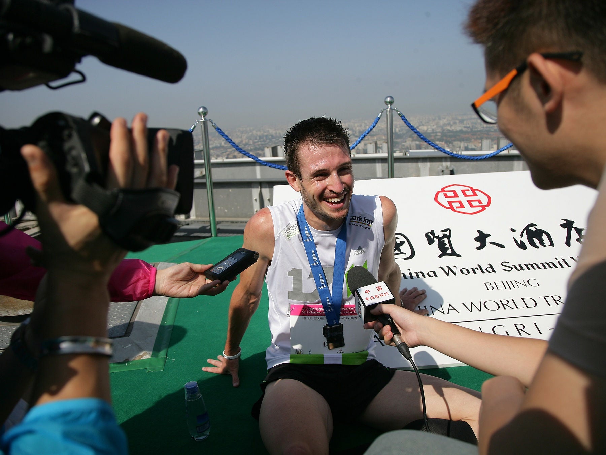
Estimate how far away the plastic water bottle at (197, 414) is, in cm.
235.4
